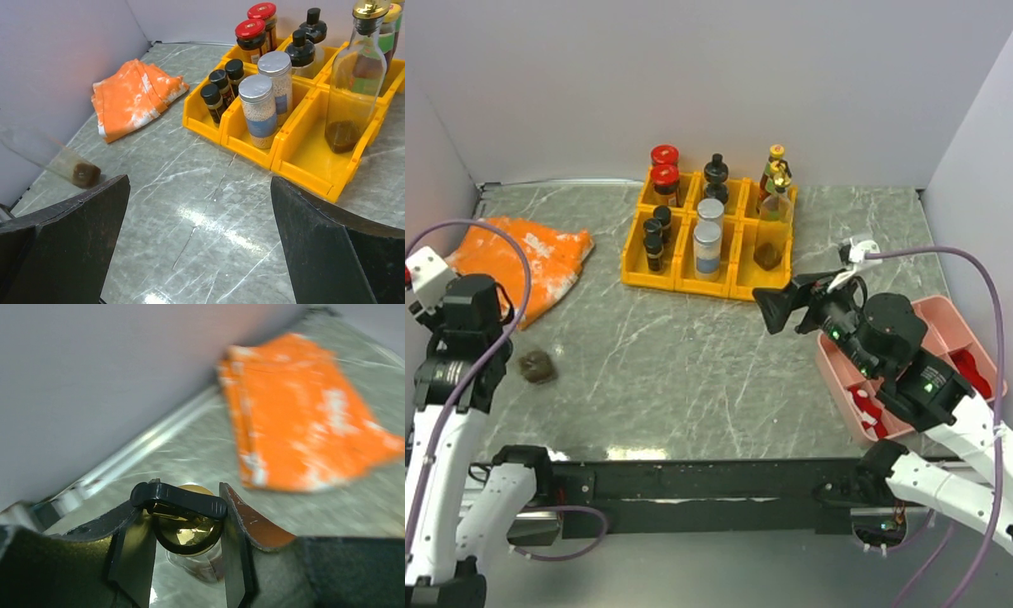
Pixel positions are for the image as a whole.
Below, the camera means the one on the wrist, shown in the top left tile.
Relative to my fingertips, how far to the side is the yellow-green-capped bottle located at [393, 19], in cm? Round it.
27cm to the right.

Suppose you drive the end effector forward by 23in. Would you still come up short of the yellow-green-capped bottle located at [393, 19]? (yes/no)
No.

